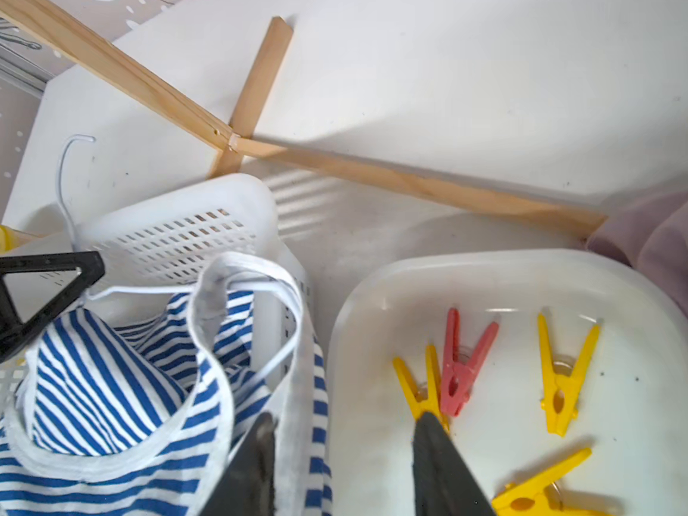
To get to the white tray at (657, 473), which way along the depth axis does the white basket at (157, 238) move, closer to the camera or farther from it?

closer

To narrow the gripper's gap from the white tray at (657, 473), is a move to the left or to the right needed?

right

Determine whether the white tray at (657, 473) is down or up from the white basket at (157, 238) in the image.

down

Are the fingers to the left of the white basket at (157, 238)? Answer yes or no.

no

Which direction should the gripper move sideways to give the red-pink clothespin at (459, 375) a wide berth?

left

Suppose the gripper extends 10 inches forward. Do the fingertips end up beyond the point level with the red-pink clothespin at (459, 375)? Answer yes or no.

yes

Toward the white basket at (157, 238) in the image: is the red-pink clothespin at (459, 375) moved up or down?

up

